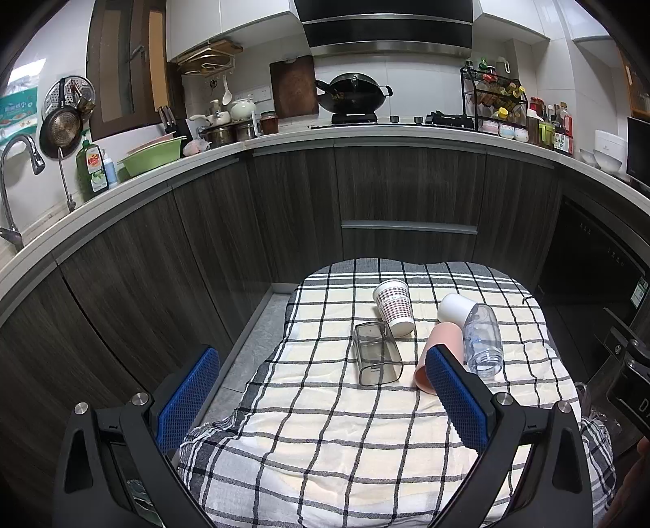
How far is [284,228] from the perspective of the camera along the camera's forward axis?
112.1 centimetres

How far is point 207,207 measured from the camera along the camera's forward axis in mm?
766

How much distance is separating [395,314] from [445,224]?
2.287 ft

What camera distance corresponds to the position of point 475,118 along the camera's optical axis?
2.920 feet

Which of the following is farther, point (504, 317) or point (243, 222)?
point (243, 222)

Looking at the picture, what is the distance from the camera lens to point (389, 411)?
0.32 meters

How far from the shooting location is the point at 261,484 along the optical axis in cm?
22.9

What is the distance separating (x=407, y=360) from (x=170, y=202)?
0.71 m

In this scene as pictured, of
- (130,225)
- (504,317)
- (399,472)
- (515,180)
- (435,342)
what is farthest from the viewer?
(515,180)

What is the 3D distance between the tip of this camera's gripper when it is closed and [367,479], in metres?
0.26

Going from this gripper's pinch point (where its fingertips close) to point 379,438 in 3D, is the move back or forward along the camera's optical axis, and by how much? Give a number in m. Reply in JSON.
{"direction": "forward", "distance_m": 0.153}

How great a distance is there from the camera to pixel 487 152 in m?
0.71

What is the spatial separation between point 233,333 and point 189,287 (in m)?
0.33

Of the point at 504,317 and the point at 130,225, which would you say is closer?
the point at 504,317

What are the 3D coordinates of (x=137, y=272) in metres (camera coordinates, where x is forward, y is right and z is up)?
(0.501, -0.463, 0.007)

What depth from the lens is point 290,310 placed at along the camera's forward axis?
1.758ft

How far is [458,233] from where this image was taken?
932 millimetres

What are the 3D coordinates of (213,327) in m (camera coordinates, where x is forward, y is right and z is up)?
(0.836, -0.394, -0.188)

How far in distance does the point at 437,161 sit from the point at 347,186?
372 millimetres

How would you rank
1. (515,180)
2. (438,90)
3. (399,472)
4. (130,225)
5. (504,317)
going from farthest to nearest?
(438,90)
(515,180)
(130,225)
(504,317)
(399,472)

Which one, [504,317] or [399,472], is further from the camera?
[504,317]

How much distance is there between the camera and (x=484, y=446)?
2.01 inches

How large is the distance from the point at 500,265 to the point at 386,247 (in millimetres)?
564

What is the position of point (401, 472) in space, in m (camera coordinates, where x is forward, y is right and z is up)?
(0.235, 0.103, -0.254)

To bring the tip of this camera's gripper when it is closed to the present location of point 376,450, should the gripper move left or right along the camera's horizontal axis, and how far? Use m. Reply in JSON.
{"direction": "right", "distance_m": 0.073}

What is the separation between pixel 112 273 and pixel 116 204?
158 millimetres

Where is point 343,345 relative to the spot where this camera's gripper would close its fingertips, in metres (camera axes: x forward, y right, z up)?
(0.308, 0.040, -0.092)
